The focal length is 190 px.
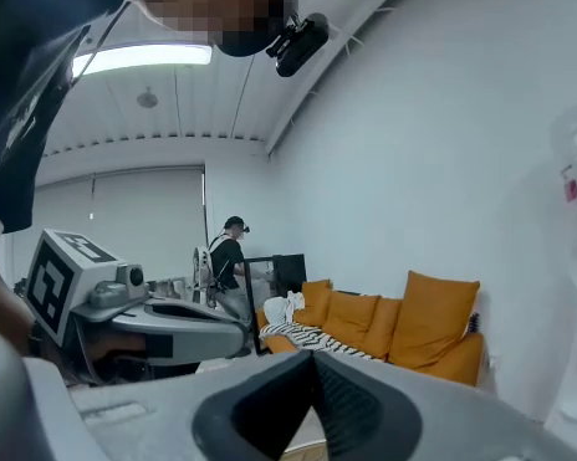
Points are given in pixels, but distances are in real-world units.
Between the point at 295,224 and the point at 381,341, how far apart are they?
1858mm

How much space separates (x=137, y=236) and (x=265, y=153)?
8.123 feet

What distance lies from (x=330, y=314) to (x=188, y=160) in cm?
303.4

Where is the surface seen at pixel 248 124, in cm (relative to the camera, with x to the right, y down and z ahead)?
(-63.1, -163.0, 275.3)

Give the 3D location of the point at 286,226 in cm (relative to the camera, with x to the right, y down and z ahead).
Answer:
(-2.9, -5.8, 281.5)

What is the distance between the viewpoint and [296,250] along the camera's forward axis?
252.8cm

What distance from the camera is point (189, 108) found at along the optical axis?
7.214 ft

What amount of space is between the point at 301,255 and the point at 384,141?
5.359 feet

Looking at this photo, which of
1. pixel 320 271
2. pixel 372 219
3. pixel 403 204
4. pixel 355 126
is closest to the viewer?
pixel 403 204

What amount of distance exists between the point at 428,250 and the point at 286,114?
2302mm

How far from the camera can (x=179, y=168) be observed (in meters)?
2.910

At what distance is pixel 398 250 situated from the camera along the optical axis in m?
1.113

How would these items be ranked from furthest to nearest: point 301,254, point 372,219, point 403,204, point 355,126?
point 301,254
point 355,126
point 372,219
point 403,204

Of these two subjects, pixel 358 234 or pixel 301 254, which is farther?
pixel 301 254

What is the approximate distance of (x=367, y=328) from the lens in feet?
3.453

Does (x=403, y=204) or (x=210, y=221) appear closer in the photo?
(x=403, y=204)

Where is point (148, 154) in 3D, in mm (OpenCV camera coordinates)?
(-2156, -1223, 2540)

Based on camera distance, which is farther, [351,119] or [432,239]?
[351,119]

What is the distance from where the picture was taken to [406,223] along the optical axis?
1070 millimetres

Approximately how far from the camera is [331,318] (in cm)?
141.9

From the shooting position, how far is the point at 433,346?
0.623 m

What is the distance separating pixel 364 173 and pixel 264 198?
6.586ft

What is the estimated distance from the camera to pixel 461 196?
736mm
